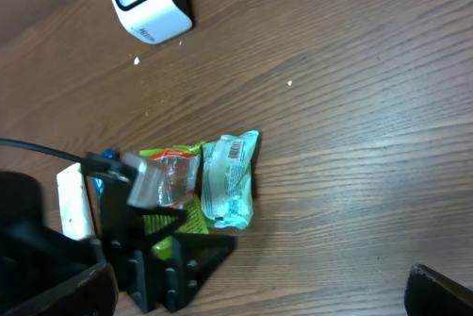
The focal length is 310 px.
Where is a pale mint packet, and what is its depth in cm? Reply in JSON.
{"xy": [227, 203], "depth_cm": 37.9}
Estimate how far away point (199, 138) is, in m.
0.44
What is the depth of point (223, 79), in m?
0.42
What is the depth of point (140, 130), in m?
0.49
